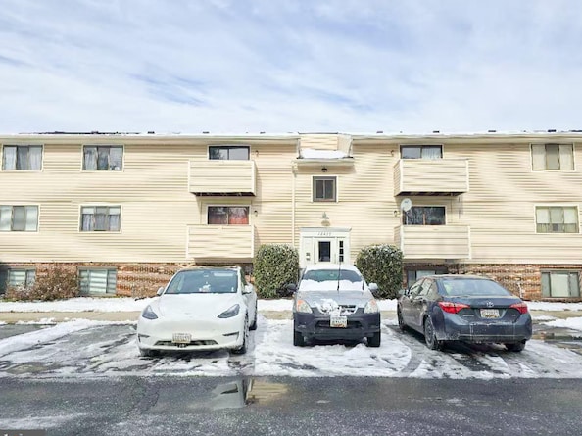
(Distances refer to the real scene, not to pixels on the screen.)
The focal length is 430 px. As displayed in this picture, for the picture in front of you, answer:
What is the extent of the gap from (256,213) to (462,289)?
12787mm

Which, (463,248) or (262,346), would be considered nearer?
(262,346)

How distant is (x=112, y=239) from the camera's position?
1976 cm

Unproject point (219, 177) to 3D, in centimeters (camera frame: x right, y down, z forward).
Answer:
(-321, -181, 1918)

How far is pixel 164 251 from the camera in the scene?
1984 cm

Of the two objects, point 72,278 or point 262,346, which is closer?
point 262,346

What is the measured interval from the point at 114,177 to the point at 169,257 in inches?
183

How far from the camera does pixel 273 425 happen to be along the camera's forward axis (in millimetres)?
4322

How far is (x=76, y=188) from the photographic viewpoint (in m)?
20.0

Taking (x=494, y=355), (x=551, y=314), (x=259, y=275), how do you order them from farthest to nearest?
(x=259, y=275), (x=551, y=314), (x=494, y=355)

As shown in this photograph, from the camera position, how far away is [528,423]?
4475 millimetres

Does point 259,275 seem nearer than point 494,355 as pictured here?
No

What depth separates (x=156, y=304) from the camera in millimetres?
7769

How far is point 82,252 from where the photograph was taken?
19.6 meters

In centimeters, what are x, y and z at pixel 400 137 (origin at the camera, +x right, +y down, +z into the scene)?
(512, -376, 2009)

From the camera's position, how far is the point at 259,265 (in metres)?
17.8

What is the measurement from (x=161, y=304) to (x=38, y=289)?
1310 cm

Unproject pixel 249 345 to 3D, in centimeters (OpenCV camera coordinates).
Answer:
(-83, 255, 850)

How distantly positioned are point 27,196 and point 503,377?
20797 mm

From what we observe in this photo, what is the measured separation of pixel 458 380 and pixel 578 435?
2.05 metres

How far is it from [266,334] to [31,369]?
473cm

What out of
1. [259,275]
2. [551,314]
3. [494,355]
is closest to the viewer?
[494,355]

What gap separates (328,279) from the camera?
969 centimetres
